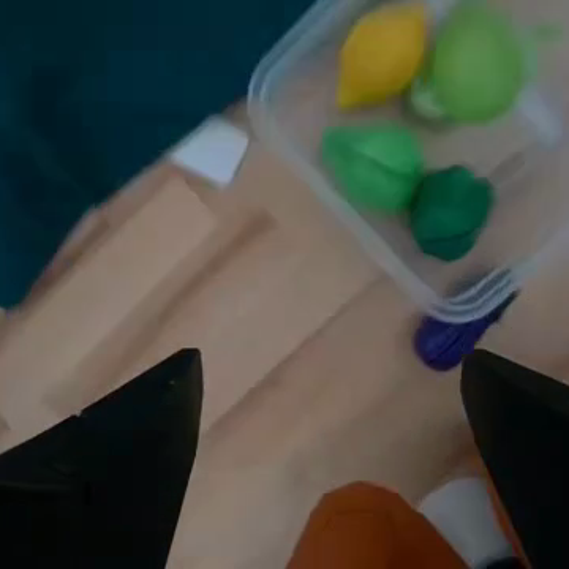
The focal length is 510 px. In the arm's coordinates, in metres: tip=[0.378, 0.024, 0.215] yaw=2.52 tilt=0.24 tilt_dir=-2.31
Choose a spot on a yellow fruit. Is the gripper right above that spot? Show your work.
Yellow fruit: pixel (381, 51)
Going straight down, the gripper lands at: (295, 282)
Gap right in the image ≈ 0.044 m
Gap up in the image ≈ 0.127 m
Image right, in the arm's axes = (cos(yaw), sin(yaw)) = (cos(2.52), sin(2.52)) = (-0.813, 0.582)
Image up, in the arm's axes = (-sin(yaw), cos(yaw)) = (-0.582, -0.813)
Move = gap right × image right + gap up × image up = 0.044 × (-0.813, 0.582) + 0.127 × (-0.582, -0.813) = (-0.110, -0.078) m
Goal = tip + move = (0.378, 0.024) + (-0.110, -0.078) = (0.268, -0.054) m
Distance to move = √((-0.110)² + (-0.078)²) = 0.135 m
Lined up (within 0.02 m)? 0.135 ≥ 0.02, so no
